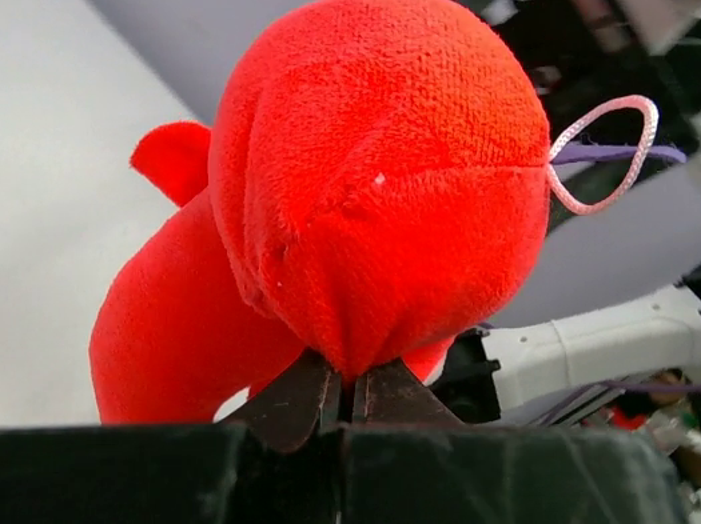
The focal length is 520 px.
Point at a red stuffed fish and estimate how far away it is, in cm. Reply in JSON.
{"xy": [361, 196], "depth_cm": 9.3}
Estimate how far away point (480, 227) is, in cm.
10.3
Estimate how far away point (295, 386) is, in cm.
9.5
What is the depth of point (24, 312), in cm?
31.9
